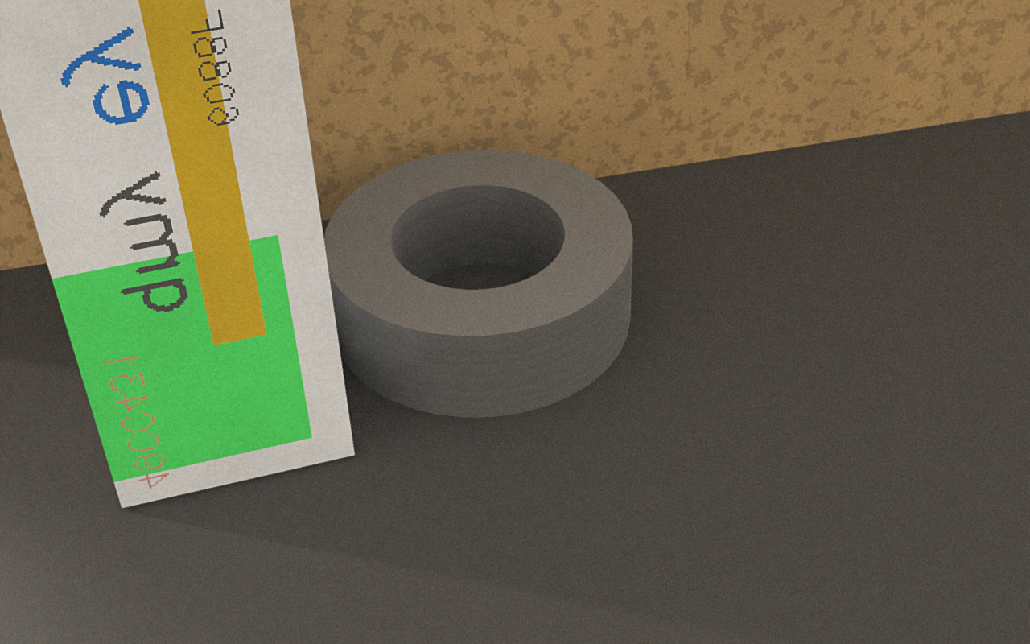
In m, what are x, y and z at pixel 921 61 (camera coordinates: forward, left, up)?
(0.305, -0.088, 0.056)

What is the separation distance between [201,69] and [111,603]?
8.6cm

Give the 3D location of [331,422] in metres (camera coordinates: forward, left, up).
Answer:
(0.235, 0.031, -0.017)

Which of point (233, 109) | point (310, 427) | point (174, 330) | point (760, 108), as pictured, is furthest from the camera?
point (760, 108)

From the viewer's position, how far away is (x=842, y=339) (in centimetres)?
26.2

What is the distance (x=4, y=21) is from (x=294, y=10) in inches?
3.64

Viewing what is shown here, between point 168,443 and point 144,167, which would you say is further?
point 168,443

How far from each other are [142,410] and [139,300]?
0.071 ft

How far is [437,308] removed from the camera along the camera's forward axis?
0.242 meters

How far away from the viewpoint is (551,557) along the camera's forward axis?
0.224 meters

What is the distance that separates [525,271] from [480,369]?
0.044 m

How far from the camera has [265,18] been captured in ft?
0.613

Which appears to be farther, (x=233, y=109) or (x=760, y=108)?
(x=760, y=108)

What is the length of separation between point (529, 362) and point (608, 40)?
0.255ft

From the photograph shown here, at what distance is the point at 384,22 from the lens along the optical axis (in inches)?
10.63

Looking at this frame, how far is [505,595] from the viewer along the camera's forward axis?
0.716 ft

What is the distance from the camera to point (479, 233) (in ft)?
0.911

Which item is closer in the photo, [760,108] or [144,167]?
[144,167]

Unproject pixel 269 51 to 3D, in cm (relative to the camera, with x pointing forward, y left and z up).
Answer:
(19.0, 3.3, 3.6)

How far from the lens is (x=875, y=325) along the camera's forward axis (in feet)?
0.869

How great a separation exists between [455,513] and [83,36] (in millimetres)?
96

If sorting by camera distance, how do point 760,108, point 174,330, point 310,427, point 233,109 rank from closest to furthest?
1. point 233,109
2. point 174,330
3. point 310,427
4. point 760,108

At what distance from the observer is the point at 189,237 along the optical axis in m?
0.204
